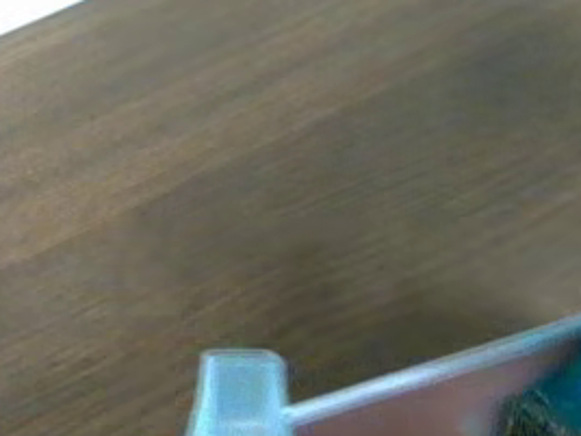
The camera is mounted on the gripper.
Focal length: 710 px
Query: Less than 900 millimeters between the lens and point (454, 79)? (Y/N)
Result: Y
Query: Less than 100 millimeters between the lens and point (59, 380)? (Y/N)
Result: N
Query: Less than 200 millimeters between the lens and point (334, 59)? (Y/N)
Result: N
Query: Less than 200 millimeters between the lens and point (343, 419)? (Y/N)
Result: N
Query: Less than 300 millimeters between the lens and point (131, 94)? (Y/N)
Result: N
